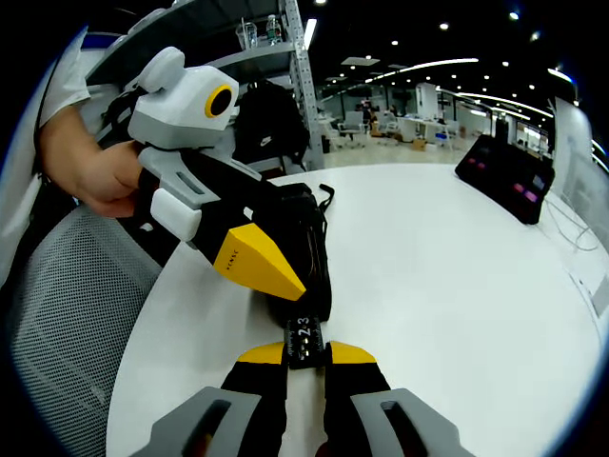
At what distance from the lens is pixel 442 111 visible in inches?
135.54

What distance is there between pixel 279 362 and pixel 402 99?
6.12 meters

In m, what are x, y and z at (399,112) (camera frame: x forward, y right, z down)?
(4.213, 2.490, -3.497)

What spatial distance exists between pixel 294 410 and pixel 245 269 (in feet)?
0.30

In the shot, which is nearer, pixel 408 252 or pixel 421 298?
pixel 421 298

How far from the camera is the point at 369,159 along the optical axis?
271.1cm

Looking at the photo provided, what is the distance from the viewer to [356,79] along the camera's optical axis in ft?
12.91

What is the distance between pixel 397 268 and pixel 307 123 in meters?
0.79

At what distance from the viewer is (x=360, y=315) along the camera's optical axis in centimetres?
14.2

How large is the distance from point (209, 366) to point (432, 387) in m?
0.16

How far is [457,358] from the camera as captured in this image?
0.308 feet

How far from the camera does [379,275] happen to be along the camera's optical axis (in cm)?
17.0

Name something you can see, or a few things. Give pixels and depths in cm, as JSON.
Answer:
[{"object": "blade", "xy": [304, 336], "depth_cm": 11.4}, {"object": "case", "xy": [304, 258], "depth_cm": 12.2}]

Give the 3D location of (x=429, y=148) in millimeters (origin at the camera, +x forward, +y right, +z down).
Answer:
(3093, 2392, -1837)

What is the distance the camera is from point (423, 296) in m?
0.14

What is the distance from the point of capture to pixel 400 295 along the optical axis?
0.15 m

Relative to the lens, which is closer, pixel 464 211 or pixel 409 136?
pixel 464 211

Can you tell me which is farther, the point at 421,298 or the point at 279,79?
the point at 279,79
